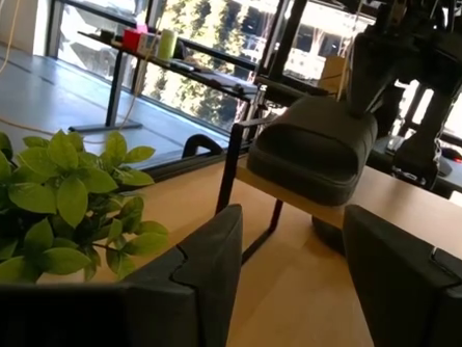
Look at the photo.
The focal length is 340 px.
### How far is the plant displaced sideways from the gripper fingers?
6.2 inches to the left

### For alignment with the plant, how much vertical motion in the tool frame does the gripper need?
1.6 inches down

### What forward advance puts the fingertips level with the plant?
2.8 inches

